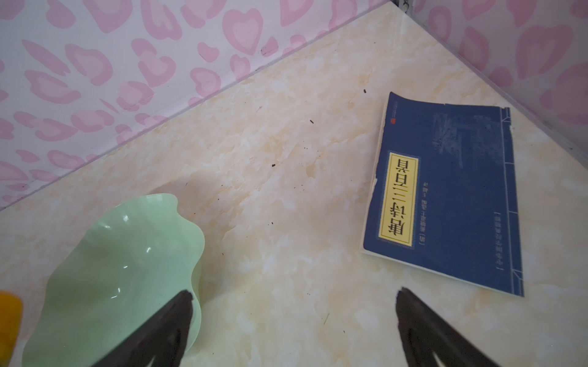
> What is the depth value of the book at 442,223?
19.6 centimeters, roughly.
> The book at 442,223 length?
It measures roughly 18.3 centimeters.
